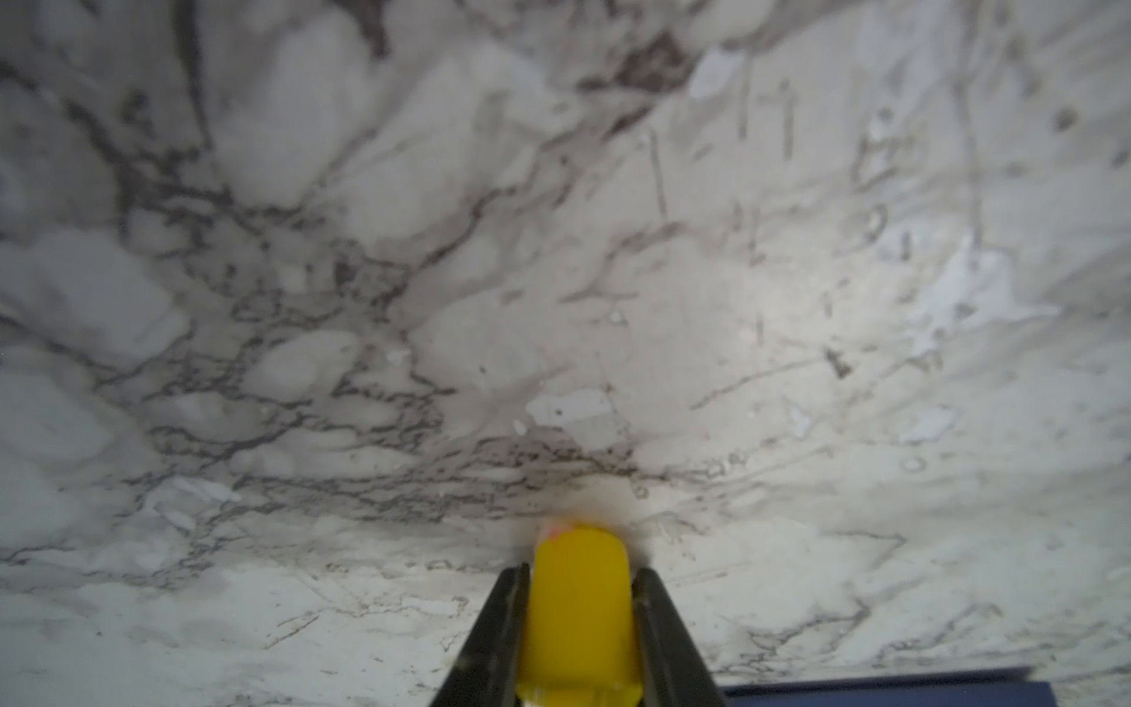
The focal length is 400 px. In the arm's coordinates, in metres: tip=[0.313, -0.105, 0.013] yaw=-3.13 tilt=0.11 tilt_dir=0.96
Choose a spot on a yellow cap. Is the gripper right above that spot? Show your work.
Yellow cap: pixel (578, 611)
Spot straight below the gripper: (572, 570)
Gap right in the image ≈ 0.002 m
Gap up in the image ≈ 0.017 m (measured parallel to the ground, though from here the point appears below the landing spot)
Image right, in the arm's axes = (cos(yaw), sin(yaw)) = (cos(-3.13), sin(-3.13)) = (-1.000, -0.012)
Image up, in the arm's axes = (-sin(yaw), cos(yaw)) = (0.012, -1.000)
Move = gap right * image right + gap up * image up = 0.002 * (-1.000, -0.012) + 0.017 * (0.012, -1.000) = (-0.002, -0.017) m
New position = tip + move = (0.313, -0.105) + (-0.002, -0.017) = (0.311, -0.122) m
Distance to move = sqrt((-0.002)^2 + (-0.017)^2) = 0.017 m
Lined up (within 0.02 m)? 0.017 < 0.02, so yes
